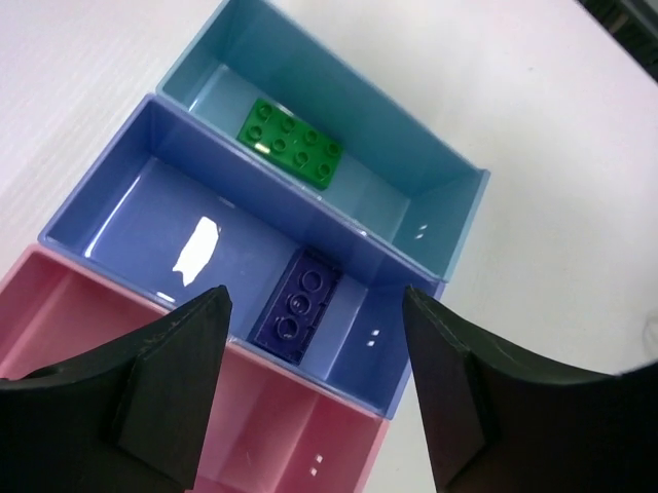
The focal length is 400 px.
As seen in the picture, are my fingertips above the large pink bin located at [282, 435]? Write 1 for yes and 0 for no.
1.
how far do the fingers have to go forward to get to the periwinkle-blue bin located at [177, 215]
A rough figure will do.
Projected onto the approach axis, the distance from the fingertips to the periwinkle-blue bin located at [177, 215] comes to 8 centimetres.
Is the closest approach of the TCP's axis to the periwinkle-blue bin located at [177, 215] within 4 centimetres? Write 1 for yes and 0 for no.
0
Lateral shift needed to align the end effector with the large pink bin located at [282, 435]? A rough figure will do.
The left-right offset of the large pink bin located at [282, 435] with respect to the end effector is 2 centimetres left.
